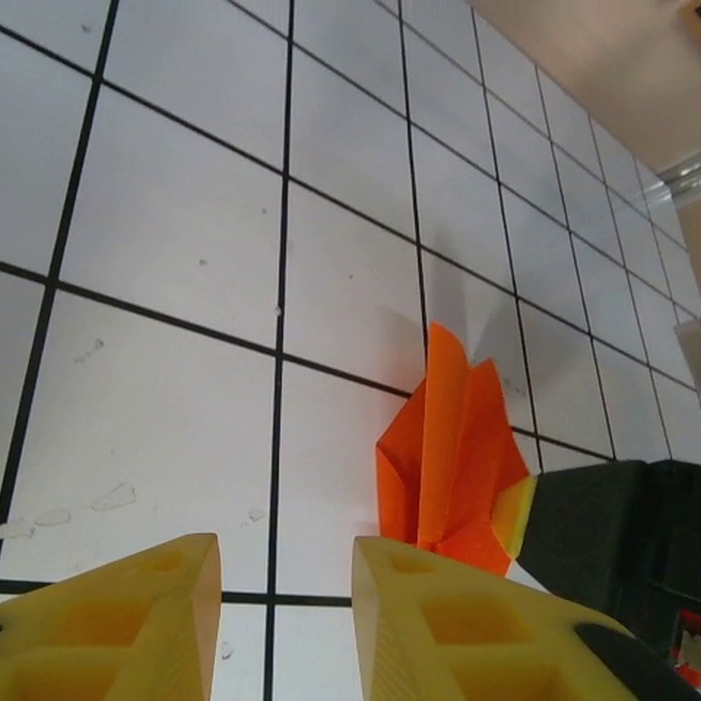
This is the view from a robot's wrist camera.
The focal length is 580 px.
1. In which lateral direction, left or right, does the paper at pixel (453, 460) sit relative to the gripper?
The paper at pixel (453, 460)? right.
2. What's the distance to the paper at pixel (453, 460) from the camera position?
Approximately 28.4 centimetres.
